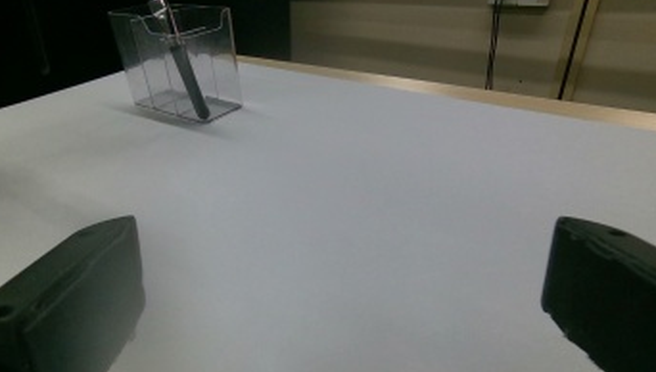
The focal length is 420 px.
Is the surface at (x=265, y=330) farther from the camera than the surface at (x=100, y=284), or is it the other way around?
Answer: the surface at (x=265, y=330)
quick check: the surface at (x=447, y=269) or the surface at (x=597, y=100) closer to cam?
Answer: the surface at (x=447, y=269)
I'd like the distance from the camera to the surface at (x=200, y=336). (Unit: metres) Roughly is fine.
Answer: about 0.19 m
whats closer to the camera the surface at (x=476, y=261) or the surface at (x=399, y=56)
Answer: the surface at (x=476, y=261)
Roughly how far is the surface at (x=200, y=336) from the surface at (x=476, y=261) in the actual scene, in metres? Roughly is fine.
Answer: about 0.15 m
